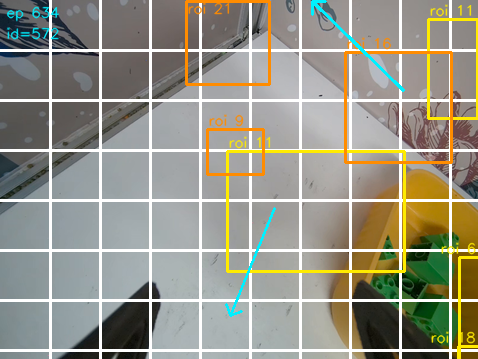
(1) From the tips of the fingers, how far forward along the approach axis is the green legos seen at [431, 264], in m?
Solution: 0.117
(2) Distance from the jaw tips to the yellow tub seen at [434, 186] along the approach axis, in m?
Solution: 0.183
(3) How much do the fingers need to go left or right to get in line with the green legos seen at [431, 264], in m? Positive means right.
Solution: 0.227
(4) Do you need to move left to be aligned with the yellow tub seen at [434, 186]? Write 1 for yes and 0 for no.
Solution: 0
